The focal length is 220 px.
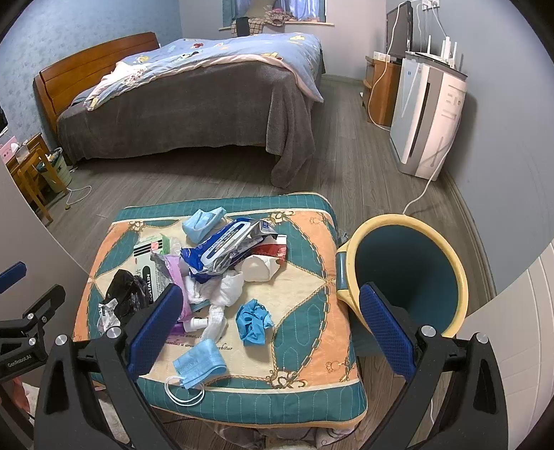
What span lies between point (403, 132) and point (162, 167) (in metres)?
1.28

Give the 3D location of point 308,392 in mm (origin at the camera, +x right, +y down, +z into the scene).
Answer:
(43, 217, 220)

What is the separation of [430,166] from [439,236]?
0.75m

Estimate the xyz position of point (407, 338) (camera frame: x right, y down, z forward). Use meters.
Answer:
(0.049, 0.042, 0.064)

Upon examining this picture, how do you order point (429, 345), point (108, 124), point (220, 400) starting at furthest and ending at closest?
point (108, 124)
point (220, 400)
point (429, 345)

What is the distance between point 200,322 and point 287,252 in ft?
0.61

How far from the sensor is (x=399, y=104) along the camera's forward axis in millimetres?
943

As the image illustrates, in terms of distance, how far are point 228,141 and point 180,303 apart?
2.774 feet

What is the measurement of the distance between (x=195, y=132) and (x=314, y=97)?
1.700ft

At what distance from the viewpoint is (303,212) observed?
442mm

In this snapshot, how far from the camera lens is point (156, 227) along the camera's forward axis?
0.43 m

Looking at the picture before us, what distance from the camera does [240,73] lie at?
0.65 metres

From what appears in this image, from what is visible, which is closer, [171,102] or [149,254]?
[149,254]

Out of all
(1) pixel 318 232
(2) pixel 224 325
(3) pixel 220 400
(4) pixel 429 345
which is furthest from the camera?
(1) pixel 318 232

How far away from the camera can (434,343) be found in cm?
5.6

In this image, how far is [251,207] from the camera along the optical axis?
1.474ft

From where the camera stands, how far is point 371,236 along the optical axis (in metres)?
0.39

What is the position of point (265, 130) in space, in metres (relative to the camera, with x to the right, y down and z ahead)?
(-0.040, -0.351, 0.758)

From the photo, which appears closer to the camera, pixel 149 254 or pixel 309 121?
pixel 149 254

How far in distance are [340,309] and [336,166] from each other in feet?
2.66

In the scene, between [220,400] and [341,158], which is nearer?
[220,400]

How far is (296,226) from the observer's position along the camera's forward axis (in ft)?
1.38

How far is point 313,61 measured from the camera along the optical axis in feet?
3.08
